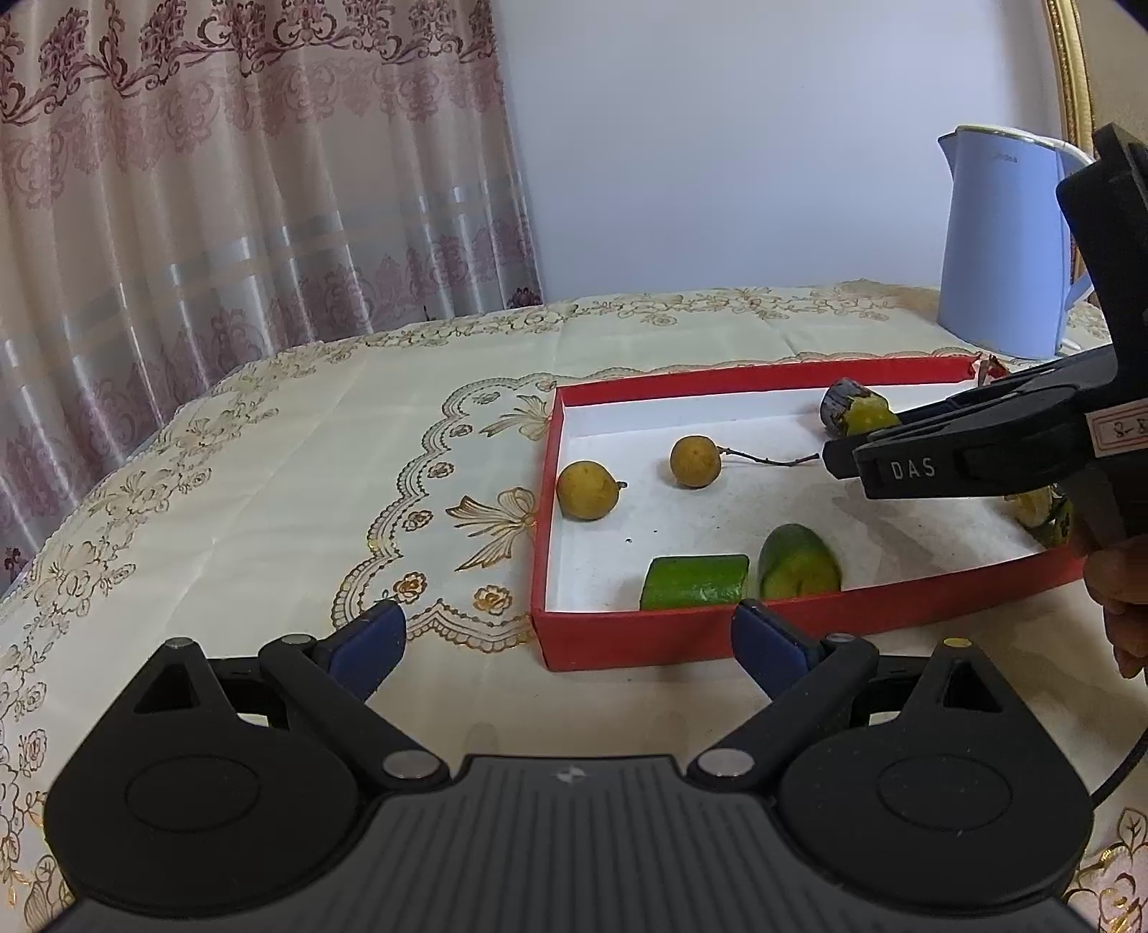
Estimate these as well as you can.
Splitting the image down the middle and listing items per half, on which half's list, right or left, does the blue kettle not appear?
=> left
Trading the positions of the blue kettle and the small round fruit near x=695, y=458, which of them, the small round fruit near x=695, y=458 or the blue kettle, moves to the right?
=> the small round fruit
In standard image coordinates, where y grows downward, which of the blue kettle or the small round fruit near x=695, y=458 has the larger y value?
=> the small round fruit
